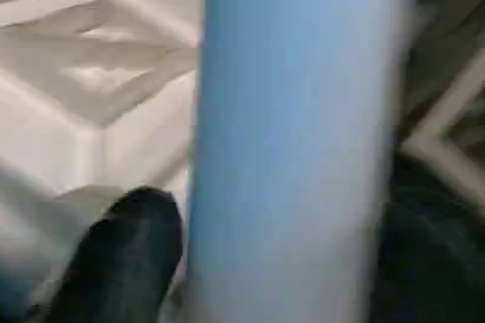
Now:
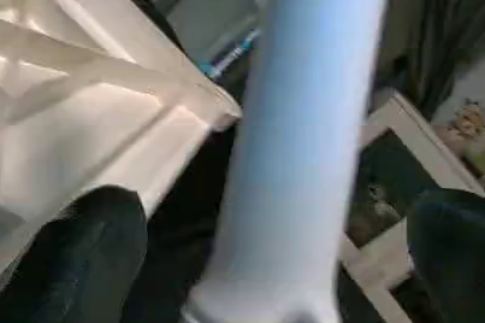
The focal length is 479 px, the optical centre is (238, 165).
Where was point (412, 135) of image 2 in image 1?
out of view
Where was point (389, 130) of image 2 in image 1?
out of view
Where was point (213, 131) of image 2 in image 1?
hidden
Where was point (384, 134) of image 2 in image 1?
out of view
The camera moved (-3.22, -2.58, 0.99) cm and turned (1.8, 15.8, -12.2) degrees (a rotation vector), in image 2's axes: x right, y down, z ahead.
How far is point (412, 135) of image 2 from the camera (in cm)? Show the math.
Match in image 1: out of view, so can't triangulate
Estimated depth ~ 145.5 cm
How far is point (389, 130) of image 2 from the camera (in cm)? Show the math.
Match in image 1: out of view, so can't triangulate
Estimated depth ~ 148.2 cm
